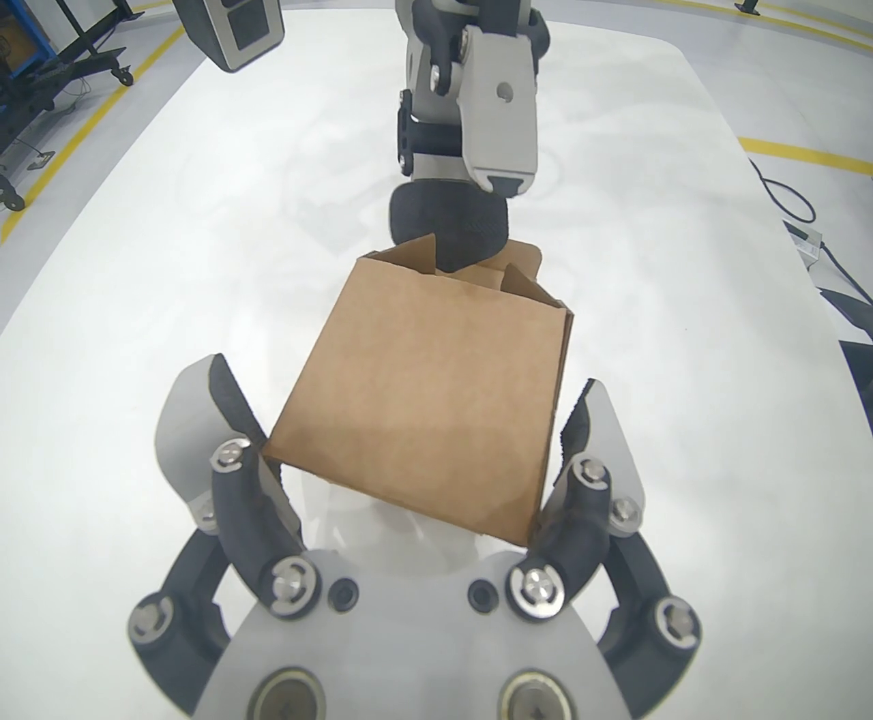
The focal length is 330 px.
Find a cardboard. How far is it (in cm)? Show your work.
Position in the image: (423, 401)
Edge pixels: (324, 327), (554, 406)
Size in the image = √((554 − 324)² + (406 − 327)²) = 243 px
Real size ≈ 8.0 cm
Distance from the camera = focal length × real size ÷ size in the image = 330 × 8.0 ÷ 243 = 10.9 cm
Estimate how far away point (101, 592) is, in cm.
14.6
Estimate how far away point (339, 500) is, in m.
0.165
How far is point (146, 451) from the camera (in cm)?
17.5
